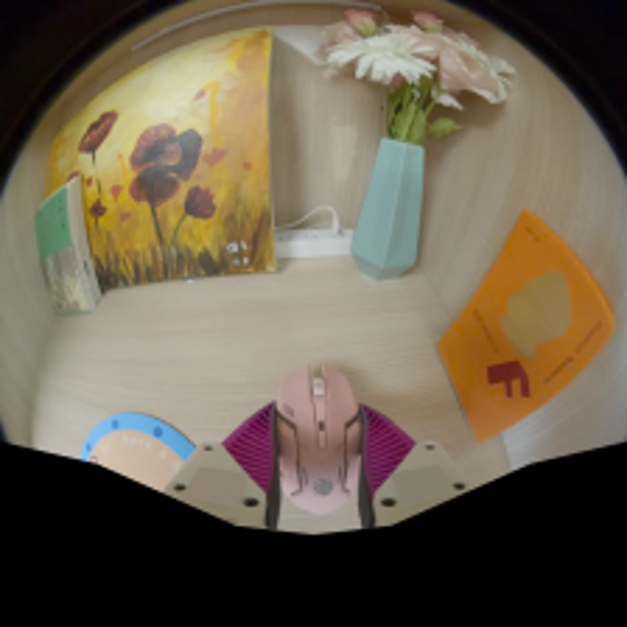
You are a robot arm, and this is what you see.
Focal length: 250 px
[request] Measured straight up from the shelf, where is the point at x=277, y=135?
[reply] The point at x=277, y=135 is 18.4 centimeters above the shelf.
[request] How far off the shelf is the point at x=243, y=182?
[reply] Measured up from the shelf, the point at x=243, y=182 is at 13.5 centimeters.
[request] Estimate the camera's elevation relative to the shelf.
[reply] The camera is 22.4 centimeters above the shelf.
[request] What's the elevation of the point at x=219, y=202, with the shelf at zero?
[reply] The point at x=219, y=202 is 11.4 centimeters above the shelf.
